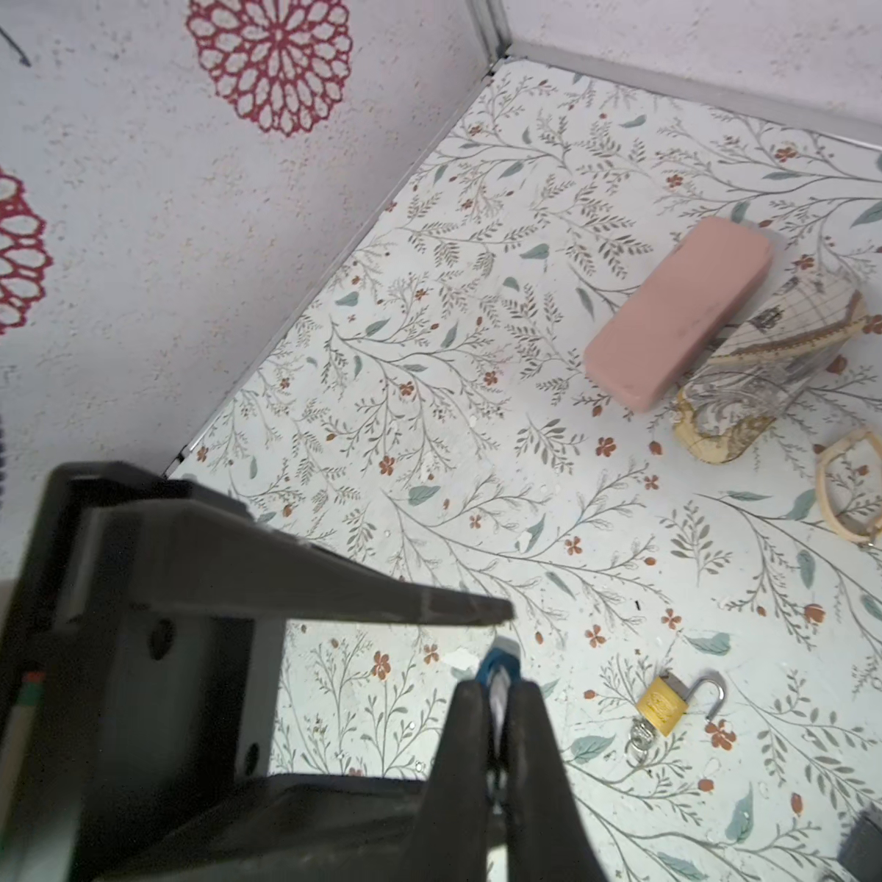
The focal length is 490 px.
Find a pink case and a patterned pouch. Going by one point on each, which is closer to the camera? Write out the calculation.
Pink case: pixel (707, 277), depth ≈ 39.2 cm
Patterned pouch: pixel (786, 344), depth ≈ 34.6 cm
Depths: 34.6 < 39.2
Answer: patterned pouch
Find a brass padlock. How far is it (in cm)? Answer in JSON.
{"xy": [663, 705], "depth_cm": 32.1}
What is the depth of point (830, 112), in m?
0.451
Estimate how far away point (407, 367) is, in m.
0.506
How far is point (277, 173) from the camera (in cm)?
57.1
